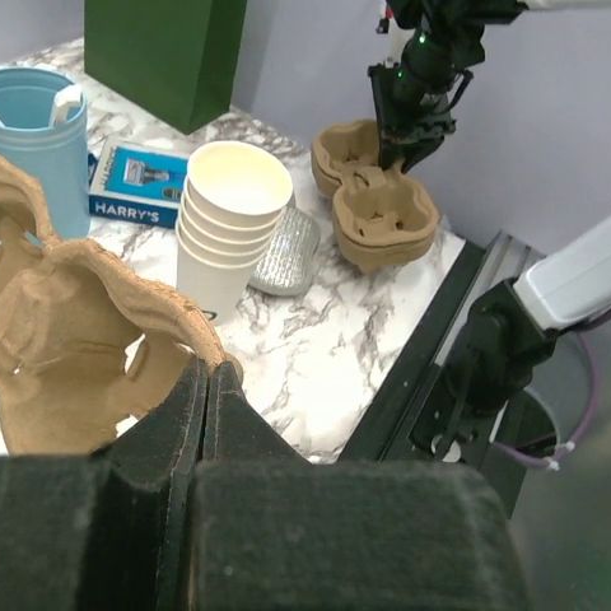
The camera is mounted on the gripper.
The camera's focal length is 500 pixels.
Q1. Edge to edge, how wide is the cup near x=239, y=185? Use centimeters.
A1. 8.9 centimeters

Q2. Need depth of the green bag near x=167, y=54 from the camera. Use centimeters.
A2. 66.7 centimeters

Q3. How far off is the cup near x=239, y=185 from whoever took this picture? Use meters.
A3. 0.414 meters

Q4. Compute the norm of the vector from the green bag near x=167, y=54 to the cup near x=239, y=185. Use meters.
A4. 0.362 meters

